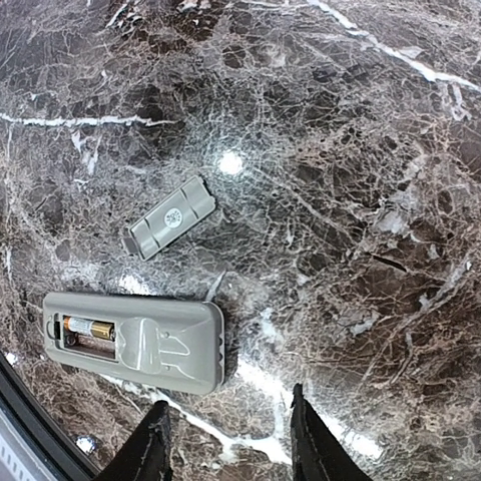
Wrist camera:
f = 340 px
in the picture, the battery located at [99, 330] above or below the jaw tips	Above
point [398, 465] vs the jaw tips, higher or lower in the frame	Lower
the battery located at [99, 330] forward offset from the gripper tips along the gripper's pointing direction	8 cm
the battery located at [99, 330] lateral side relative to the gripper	Left
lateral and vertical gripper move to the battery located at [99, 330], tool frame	7 cm left; 4 cm down
